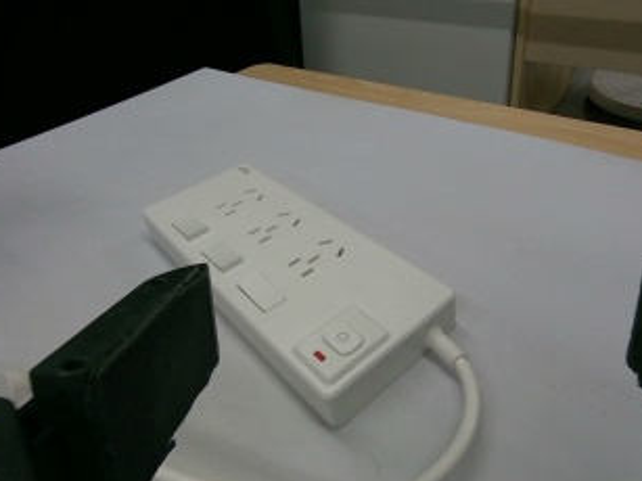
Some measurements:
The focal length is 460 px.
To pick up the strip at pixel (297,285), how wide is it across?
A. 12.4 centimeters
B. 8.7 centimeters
B. 8.7 centimeters

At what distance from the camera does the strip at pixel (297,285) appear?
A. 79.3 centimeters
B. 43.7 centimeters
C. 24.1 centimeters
C. 24.1 centimeters

